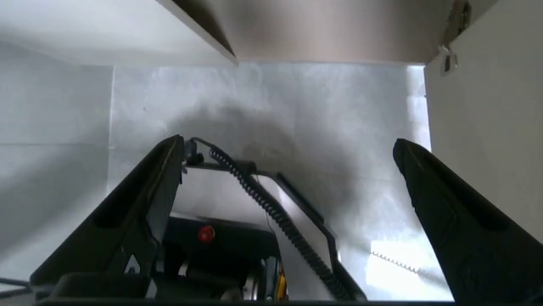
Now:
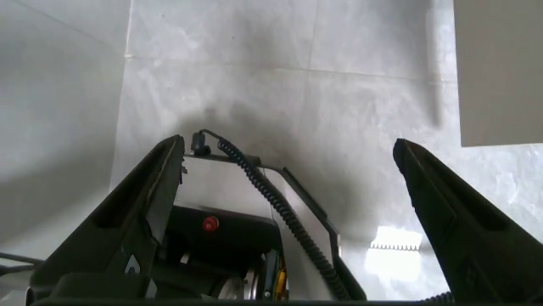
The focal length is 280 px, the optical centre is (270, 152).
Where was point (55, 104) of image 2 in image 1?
[31, 225]
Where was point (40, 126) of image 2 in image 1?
[15, 253]
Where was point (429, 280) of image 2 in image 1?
out of view
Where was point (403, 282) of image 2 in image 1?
out of view
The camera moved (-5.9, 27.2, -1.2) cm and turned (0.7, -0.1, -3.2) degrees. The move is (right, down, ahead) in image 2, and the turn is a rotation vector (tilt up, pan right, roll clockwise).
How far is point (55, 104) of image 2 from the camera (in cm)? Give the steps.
In image 1: (31, 225)
Lens distortion: small
Without the rotation = (31, 225) rotated by (-0.7, 0.1, 3.2) degrees = (27, 215)
Shift in y = 215 - 104 = 111 px
Pixels from centre = 215 - 152 = 63 px
Depth = (focal length · move down - pixels from centre · move ahead) / shift = (280 · 27.2 - 63 · (-1.2)) / 111 = (7616 - (-75.6)) / 111 = 7691.6 / 111 = 69.3 cm
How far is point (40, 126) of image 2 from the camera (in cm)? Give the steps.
In image 1: (15, 253)
Lens distortion: small
Without the rotation = (15, 253) rotated by (-0.7, 0.1, 3.2) degrees = (9, 242)
Shift in y = 242 - 126 = 116 px
Pixels from centre = 242 - 152 = 90 px
Depth = (focal length · move down - pixels from centre · move ahead) / shift = (280 · 27.2 - 90 · (-1.2)) / 116 = (7616 - (-108)) / 116 = 7724 / 116 = 66.6 cm
